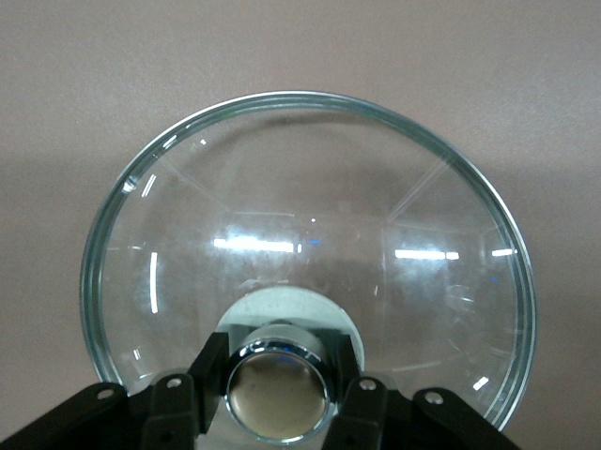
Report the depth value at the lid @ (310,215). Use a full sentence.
The distance from the camera to the lid @ (310,215) comes out to 23.9 centimetres.
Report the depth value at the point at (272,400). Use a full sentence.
The distance from the camera to the point at (272,400) comes out to 14.2 centimetres.
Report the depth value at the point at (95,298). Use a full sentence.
The distance from the camera to the point at (95,298) comes out to 20.9 centimetres.
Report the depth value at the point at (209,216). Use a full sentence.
The distance from the camera to the point at (209,216) comes out to 24.1 centimetres.
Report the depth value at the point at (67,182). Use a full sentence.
The distance from the camera to the point at (67,182) comes out to 23.2 centimetres.
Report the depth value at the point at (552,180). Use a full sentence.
The distance from the camera to the point at (552,180) comes out to 21.9 centimetres.
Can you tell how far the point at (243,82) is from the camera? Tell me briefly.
The point at (243,82) sits 21.5 centimetres from the camera.
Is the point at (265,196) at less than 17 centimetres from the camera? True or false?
false
